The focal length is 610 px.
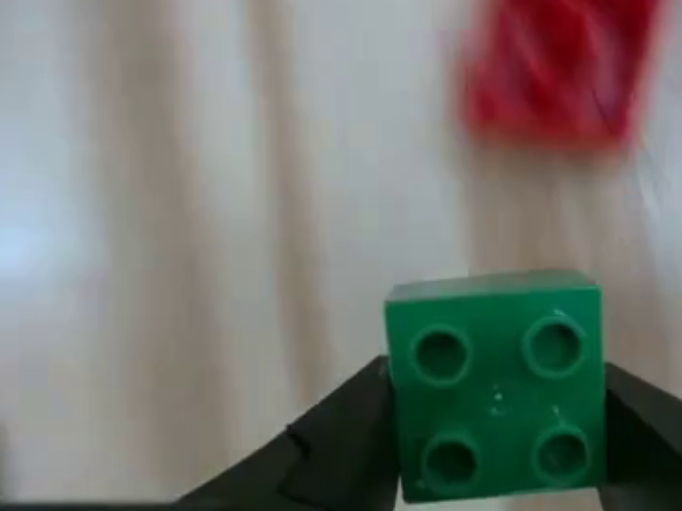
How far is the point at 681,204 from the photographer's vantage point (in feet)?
0.39

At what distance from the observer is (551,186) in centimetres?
12.5

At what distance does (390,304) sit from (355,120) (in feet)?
0.20

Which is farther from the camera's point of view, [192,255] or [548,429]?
[192,255]

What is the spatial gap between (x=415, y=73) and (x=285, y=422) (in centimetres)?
8.3

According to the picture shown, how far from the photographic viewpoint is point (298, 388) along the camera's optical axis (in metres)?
0.14

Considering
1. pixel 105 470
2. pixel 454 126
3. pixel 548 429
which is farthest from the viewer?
pixel 105 470

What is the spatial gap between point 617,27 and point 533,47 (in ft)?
0.05

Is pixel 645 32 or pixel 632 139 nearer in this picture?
pixel 645 32

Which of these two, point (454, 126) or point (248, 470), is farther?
point (454, 126)

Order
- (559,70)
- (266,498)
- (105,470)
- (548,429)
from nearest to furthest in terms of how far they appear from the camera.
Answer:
(266,498), (548,429), (559,70), (105,470)

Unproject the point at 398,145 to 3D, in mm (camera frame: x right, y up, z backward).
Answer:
(13, 24, -134)

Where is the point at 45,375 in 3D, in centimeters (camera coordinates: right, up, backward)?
(-6.9, -2.9, -15.6)

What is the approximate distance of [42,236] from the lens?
15.7 cm

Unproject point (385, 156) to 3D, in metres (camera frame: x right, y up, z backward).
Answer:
(0.010, 0.022, -0.135)

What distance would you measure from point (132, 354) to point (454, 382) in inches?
3.66

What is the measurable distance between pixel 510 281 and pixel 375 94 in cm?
6.1

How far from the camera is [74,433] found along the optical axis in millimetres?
154

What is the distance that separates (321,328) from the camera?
0.14 meters

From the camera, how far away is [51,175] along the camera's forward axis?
15.6 cm

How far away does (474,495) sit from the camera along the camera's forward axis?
0.279 ft

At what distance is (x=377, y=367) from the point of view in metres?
0.10

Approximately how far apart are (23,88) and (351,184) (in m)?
0.08
